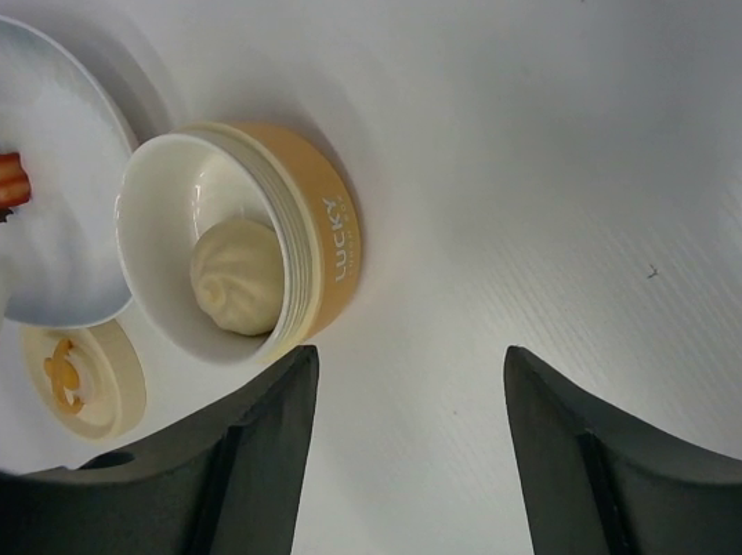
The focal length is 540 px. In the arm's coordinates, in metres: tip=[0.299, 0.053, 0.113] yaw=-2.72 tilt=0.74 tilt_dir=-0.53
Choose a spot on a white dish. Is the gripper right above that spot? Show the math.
White dish: at (46, 111)
Where the gripper would land: (521, 274)
Error right in the image ≈ -0.308 m
Error up in the image ≈ 0.074 m
Image right, in the arm's axes = (cos(yaw), sin(yaw)) = (cos(-2.72), sin(-2.72)) = (-0.912, -0.409)
Image up, in the arm's axes = (-sin(yaw), cos(yaw)) = (0.409, -0.912)
Move = error right × image right + error up × image up = -0.308 × (-0.912, -0.409) + 0.074 × (0.409, -0.912) = (0.311, 0.058) m
Goal = tip + move = (0.299, 0.053) + (0.311, 0.058) = (0.610, 0.111) m
Length of the move = √(0.311² + 0.058²) = 0.316 m
Lined up (within 0.02 m)? 0.316 ≥ 0.02, so no
